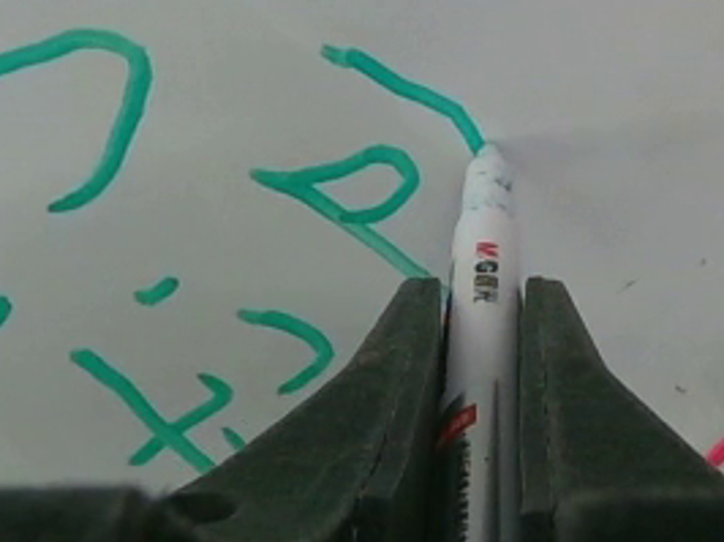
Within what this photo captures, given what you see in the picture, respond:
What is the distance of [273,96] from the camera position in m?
0.16

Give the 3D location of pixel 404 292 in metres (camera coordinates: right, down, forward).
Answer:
(0.006, 0.003, 0.141)

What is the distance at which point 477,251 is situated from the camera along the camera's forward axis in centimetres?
14.7

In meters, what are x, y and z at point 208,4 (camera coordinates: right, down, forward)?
(-0.021, -0.037, 0.151)

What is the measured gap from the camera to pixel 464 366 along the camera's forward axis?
112mm

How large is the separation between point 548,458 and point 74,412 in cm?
11.7

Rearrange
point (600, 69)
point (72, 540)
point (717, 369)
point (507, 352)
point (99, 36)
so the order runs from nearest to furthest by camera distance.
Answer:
point (72, 540)
point (507, 352)
point (99, 36)
point (600, 69)
point (717, 369)

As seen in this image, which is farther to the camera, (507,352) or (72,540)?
(507,352)

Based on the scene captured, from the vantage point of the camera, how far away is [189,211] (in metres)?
0.17

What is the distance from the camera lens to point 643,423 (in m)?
0.09

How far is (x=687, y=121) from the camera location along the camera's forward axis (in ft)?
0.63

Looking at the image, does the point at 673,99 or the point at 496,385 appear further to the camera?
the point at 673,99

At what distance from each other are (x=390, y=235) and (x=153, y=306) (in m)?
0.04

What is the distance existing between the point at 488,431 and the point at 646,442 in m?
0.01

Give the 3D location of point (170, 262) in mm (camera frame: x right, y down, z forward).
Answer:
(-29, -2, 175)

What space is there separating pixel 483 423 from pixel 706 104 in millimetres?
116

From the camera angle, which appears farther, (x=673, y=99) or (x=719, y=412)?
(x=719, y=412)

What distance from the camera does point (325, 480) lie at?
8.5 centimetres

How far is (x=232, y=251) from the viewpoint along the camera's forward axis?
0.581ft

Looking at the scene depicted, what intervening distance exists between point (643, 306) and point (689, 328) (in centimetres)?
1.6

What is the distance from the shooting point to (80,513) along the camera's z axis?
0.04m

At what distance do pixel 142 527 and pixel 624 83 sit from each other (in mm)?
159

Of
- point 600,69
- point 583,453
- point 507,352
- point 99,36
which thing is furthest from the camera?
point 600,69
